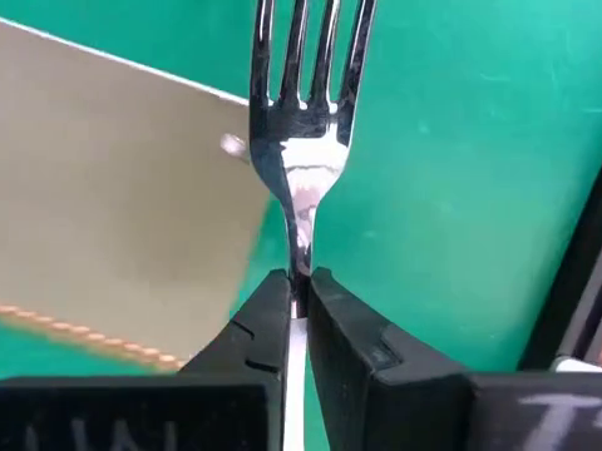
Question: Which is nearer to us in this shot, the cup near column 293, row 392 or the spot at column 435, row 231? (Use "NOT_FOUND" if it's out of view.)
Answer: NOT_FOUND

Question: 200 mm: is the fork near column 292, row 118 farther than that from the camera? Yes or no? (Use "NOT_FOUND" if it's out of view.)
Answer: no

